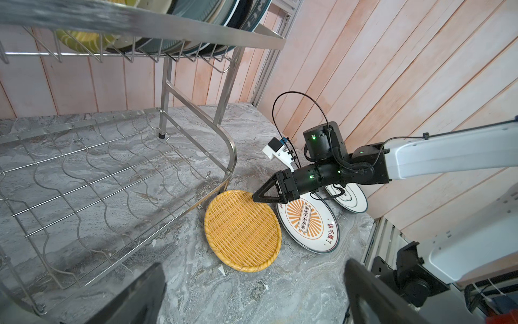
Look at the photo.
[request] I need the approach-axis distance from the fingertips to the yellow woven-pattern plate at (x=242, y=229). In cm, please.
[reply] 23.9 centimetres
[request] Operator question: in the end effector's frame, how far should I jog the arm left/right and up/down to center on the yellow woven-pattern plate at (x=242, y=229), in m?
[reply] left: 0.021 metres / down: 0.207 metres
